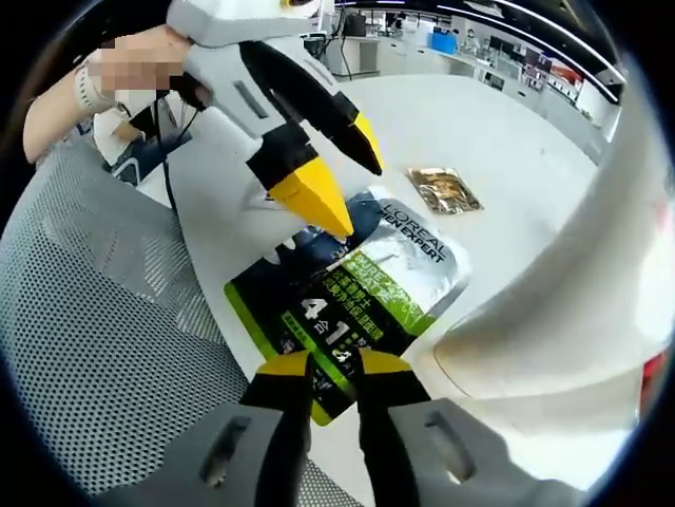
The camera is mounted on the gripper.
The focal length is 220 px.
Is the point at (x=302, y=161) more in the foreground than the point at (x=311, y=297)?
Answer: Yes.
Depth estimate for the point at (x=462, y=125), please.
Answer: 0.286 m.
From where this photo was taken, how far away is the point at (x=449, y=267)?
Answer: 0.149 m.
